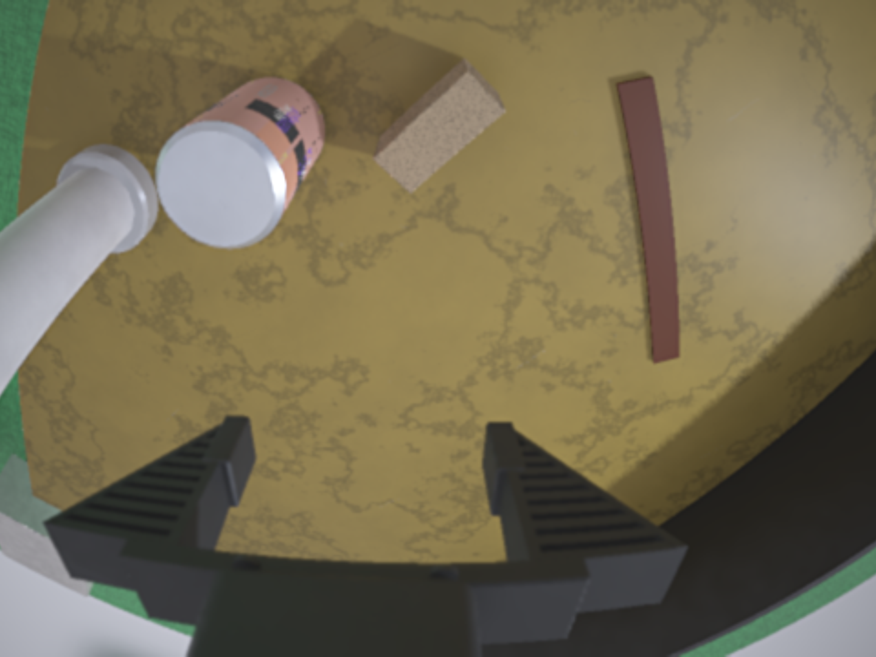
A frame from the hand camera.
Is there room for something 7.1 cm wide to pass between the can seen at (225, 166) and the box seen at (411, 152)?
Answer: no
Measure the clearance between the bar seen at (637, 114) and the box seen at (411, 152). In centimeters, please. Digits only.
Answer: 7.9
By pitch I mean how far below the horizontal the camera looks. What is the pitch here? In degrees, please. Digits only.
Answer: 52
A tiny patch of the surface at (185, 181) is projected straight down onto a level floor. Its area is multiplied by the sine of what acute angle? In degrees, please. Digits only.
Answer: 90
